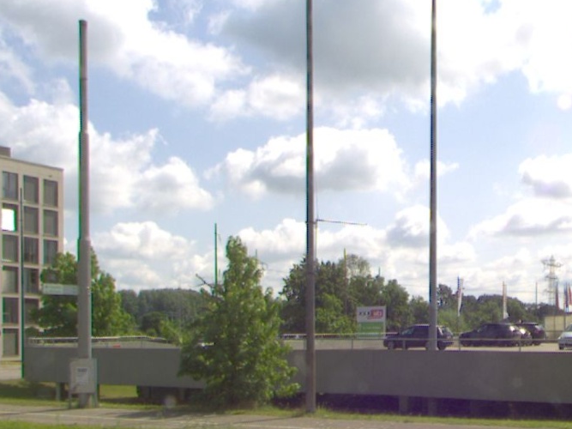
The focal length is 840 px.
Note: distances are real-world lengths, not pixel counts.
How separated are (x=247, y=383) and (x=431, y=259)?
256 inches

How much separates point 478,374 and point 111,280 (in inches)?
1350

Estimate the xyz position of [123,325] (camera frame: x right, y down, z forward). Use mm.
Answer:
(-9961, 6779, 54715)

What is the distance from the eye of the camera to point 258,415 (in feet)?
62.6

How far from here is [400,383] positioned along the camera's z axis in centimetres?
2334

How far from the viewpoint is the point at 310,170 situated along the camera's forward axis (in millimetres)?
19254

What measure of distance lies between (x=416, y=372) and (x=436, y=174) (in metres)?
5.42

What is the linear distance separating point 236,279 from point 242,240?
3.11 feet

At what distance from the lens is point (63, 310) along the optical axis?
52.1 m

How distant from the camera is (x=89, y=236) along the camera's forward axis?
77.0 feet

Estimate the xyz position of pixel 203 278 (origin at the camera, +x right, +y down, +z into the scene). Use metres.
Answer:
(-2.01, 1.57, 21.80)

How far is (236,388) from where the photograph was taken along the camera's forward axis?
20.8 meters

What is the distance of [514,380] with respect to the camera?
2107 centimetres

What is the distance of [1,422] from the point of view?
18.7 metres

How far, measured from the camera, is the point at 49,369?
33.4 metres

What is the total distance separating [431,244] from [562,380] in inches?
214

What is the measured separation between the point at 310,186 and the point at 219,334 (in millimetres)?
4479

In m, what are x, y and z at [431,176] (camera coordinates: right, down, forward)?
(4.12, -1.04, 23.83)
